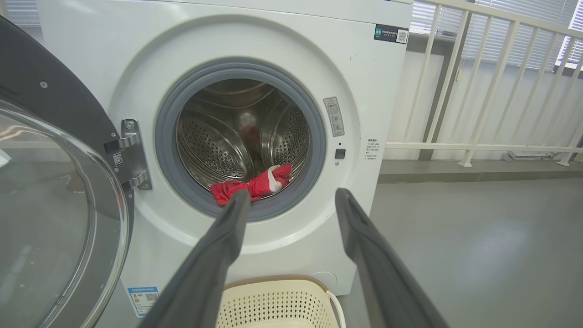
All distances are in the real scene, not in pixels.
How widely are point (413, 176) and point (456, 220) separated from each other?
45.4 cm

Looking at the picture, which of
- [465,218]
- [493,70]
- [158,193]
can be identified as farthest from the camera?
[493,70]

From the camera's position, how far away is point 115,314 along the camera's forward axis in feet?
1.949

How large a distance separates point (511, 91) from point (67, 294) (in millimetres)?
2343

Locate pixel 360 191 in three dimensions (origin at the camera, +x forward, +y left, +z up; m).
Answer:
(0.511, -0.158, -0.035)

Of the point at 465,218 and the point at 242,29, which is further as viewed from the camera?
the point at 465,218

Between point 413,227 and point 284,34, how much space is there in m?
1.025

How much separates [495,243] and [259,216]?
109.4 cm

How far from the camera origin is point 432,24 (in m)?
1.269

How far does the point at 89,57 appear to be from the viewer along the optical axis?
0.326 m

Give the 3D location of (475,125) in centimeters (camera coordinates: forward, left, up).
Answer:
(159.1, -134.8, 36.9)

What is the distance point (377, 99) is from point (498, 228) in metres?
1.132

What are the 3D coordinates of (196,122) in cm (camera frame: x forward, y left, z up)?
(75.0, 32.5, 18.2)

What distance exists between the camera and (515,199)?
132.8 cm

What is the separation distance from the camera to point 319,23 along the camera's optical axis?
1.192 ft

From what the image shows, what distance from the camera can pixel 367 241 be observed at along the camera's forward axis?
0.246 ft

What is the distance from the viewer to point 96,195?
0.279m

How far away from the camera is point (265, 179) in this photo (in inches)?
22.26

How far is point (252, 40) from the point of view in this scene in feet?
1.214

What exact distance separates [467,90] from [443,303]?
1458mm

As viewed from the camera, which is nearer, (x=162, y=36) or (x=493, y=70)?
(x=162, y=36)

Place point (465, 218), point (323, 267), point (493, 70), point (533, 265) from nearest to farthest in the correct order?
point (323, 267) → point (533, 265) → point (465, 218) → point (493, 70)

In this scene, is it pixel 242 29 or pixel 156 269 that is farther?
pixel 156 269
